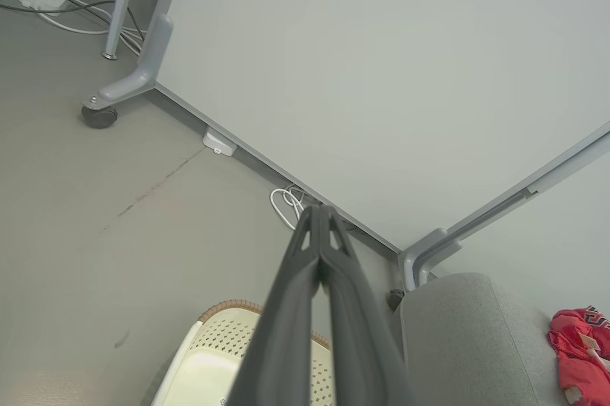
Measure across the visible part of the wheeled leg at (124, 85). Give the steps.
Physical size: about 28.6 cm
Edge pixels: (89, 126), (171, 32)
Apparent size = sqrt((171 - 89)^2 + (126 - 32)^2) = 125 px
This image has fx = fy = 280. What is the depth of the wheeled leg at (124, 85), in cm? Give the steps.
Depth = focal length * physical size / apparent size = 280 * 28.6 / 125 = 64.1 cm
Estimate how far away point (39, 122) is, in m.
0.53
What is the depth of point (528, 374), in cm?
42.0
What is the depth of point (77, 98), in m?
0.62
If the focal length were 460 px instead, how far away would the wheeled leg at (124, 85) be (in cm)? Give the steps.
Depth = focal length * physical size / apparent size = 460 * 28.6 / 125 = 105.2 cm
